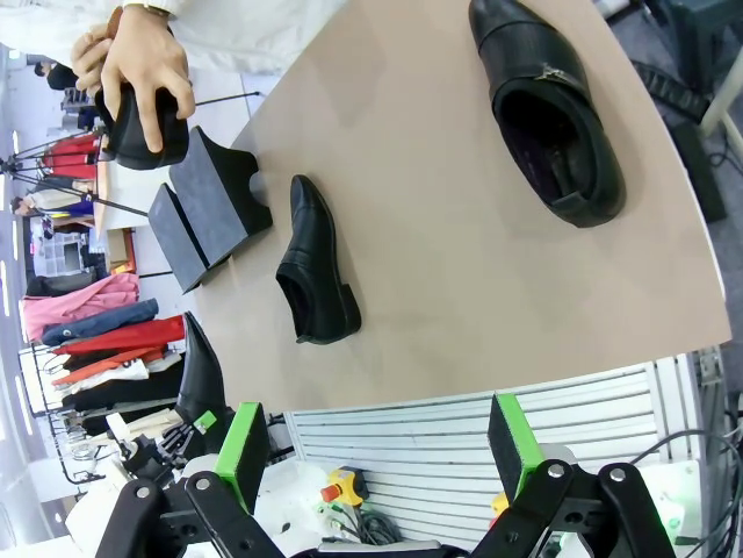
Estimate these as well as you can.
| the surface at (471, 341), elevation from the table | 0 mm. |
